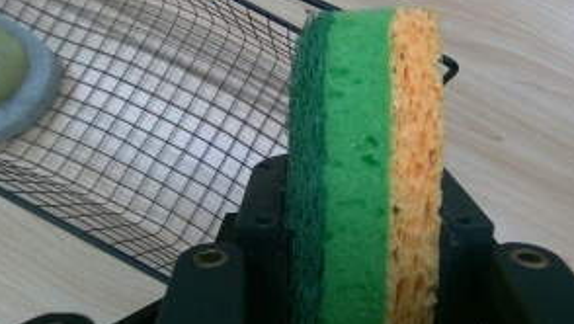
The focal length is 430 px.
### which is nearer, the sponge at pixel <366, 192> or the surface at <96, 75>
sponge at pixel <366, 192>

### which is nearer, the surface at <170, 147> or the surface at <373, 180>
surface at <373, 180>

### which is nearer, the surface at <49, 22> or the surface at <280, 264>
surface at <280, 264>

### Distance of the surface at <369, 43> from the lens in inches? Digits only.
2.9

